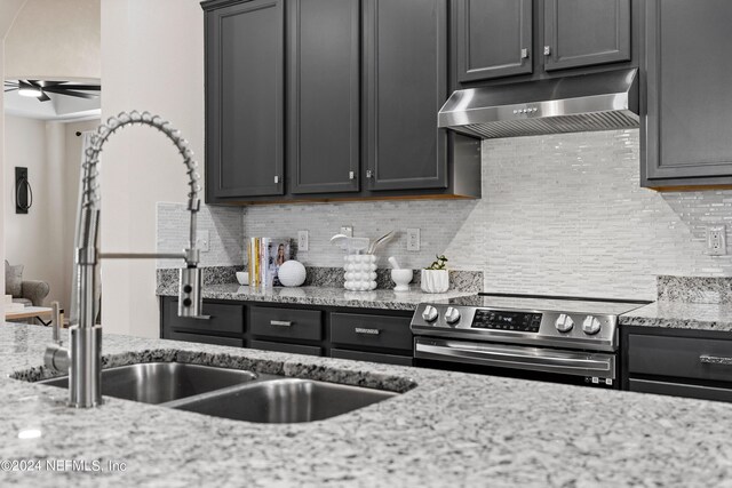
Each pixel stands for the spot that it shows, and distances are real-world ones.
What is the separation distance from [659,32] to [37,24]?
5021 millimetres

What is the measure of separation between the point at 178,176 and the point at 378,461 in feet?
11.1

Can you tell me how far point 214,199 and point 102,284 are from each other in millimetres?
791

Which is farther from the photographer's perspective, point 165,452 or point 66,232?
point 66,232

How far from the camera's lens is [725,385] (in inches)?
90.7

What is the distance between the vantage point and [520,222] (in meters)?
3.43

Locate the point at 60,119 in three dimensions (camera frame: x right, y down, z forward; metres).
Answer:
(-4.06, -1.65, 9.20)

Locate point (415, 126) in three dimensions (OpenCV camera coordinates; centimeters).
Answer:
(24, -57, 334)

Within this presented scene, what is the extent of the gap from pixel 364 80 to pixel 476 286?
120 centimetres

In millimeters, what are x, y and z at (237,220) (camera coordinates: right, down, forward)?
(-813, -152, 4379)

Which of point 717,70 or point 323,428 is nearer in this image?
point 323,428

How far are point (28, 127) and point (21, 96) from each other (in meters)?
0.87

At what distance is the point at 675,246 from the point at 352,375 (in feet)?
6.91

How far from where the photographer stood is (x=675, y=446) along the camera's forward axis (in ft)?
3.03

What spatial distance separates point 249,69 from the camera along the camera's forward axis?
3.94m

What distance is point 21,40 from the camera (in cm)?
581

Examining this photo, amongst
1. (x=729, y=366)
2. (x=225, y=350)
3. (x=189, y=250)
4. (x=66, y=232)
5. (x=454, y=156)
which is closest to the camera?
(x=189, y=250)

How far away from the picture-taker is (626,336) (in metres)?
2.49

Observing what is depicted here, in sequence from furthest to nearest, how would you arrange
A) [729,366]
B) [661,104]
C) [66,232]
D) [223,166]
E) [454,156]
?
[66,232] → [223,166] → [454,156] → [661,104] → [729,366]

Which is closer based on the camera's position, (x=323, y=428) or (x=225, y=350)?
(x=323, y=428)

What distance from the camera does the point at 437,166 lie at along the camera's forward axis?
3.28 meters

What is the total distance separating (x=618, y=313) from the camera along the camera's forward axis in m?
2.56

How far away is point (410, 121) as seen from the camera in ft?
11.0
